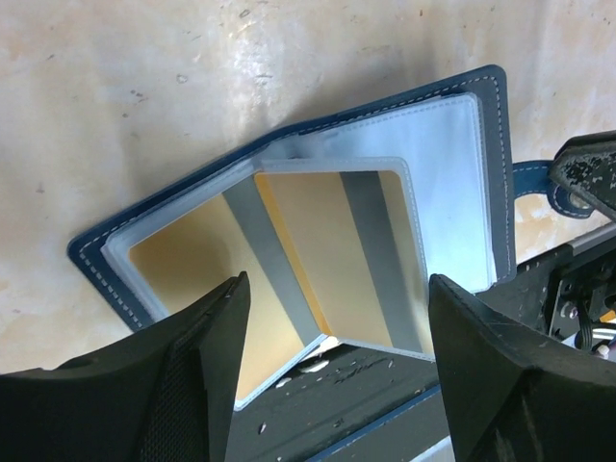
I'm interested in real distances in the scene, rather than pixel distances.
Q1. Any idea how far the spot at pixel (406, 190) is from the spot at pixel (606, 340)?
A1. 35.8 centimeters

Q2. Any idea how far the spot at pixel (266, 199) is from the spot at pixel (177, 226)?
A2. 3.2 centimeters

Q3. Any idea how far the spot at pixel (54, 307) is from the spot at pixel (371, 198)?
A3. 10.9 centimeters

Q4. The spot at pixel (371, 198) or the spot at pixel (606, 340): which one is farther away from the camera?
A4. The spot at pixel (606, 340) is farther.

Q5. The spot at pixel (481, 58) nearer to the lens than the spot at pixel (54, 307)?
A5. No

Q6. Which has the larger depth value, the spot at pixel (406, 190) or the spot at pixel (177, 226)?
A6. That would be the spot at pixel (177, 226).

